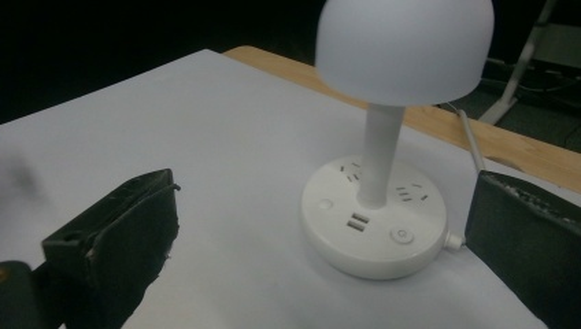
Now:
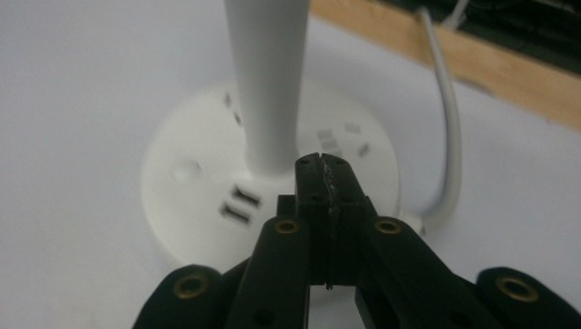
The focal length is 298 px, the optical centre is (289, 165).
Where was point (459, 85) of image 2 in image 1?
[491, 161]
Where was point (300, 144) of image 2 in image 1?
[388, 193]
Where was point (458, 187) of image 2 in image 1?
hidden
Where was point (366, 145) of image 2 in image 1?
[426, 196]
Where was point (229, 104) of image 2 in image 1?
[342, 171]
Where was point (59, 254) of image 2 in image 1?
[251, 248]
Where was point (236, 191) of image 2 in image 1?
[353, 215]
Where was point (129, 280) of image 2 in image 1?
[291, 264]
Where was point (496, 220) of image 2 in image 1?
hidden
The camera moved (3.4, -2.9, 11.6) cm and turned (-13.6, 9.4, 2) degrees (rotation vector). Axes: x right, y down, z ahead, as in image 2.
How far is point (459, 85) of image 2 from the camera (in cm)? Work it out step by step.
In image 1: (491, 161)
Lens distortion: small
Corrected for the turn = (491, 161) rotated by (13.6, -9.4, -2) degrees = (430, 86)
Disparity in x = 430 - 459 = -29 px
Pixels from centre = 430 - 289 = 141 px
Depth = (focal length * move right - pixels from centre * move ahead) / disparity = (298 * 3.4 - 141 * 11.6) / (-29) = (1013.2 - 1635.6) / (-29) = -622.4 / (-29) = 21.5 cm
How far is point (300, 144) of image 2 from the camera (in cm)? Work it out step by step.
In image 1: (388, 193)
Lens distortion: small
Corrected for the turn = (388, 193) rotated by (13.6, -9.4, -2) degrees = (336, 119)
Disparity in x = 336 - 300 = 36 px
Pixels from centre = 336 - 289 = 47 px
Depth = (focal length * move right - pixels from centre * move ahead) / disparity = (298 * 3.4 - 47 * 11.6) / 36 = (1013.2 - 545.2) / 36 = 468 / 36 = 13.0 cm
